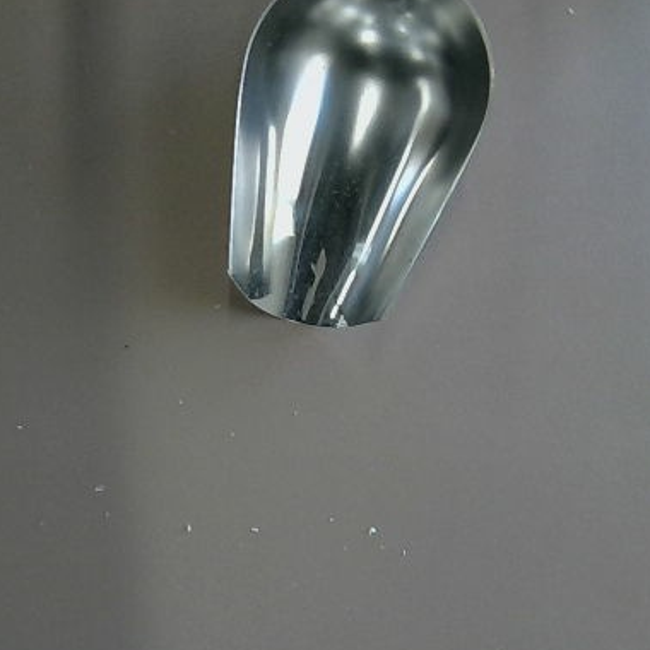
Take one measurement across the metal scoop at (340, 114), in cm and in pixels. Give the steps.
True span: about 9.6 cm
Edge pixels: (236, 105), (482, 127)
Apparent span = sqrt((482 - 236)^2 + (127 - 105)^2) = 247 px
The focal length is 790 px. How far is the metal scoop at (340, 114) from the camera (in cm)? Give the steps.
Distance = focal length * true span / apparent span = 790 * 9.6 / 247 = 30.7 cm
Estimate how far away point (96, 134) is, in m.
0.337
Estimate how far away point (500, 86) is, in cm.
34.7
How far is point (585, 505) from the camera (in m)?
0.357
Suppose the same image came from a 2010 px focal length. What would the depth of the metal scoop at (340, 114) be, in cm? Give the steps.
Distance = focal length * true span / apparent span = 2010 * 9.6 / 247 = 78.1 cm
